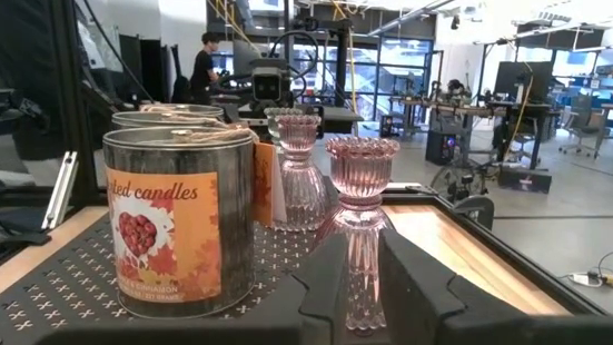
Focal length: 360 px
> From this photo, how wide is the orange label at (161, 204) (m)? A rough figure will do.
0.05 meters.
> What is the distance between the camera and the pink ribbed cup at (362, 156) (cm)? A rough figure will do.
18 centimeters.
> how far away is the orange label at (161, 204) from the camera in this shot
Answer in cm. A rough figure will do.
18 centimeters.
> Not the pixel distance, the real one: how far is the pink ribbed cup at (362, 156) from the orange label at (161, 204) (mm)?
102 millimeters.
